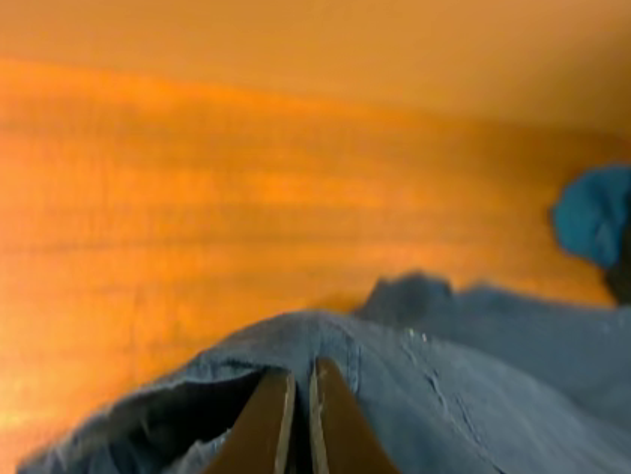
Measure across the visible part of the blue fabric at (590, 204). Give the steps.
Actual size ~ 9.9 cm
Edge pixels: (564, 191), (625, 222)
Size in the image = sqrt((625 - 564)**2 + (222 - 191)**2) = 68 px
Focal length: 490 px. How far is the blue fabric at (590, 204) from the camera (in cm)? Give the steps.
Depth = focal length * actual size / size in the image = 490 * 9.9 / 68 = 71.3 cm
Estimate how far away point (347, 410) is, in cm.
7.0
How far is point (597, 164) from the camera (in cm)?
83.2
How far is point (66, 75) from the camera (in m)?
0.534
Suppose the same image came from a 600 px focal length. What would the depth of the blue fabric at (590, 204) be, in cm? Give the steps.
Depth = focal length * actual size / size in the image = 600 * 9.9 / 68 = 87.4 cm
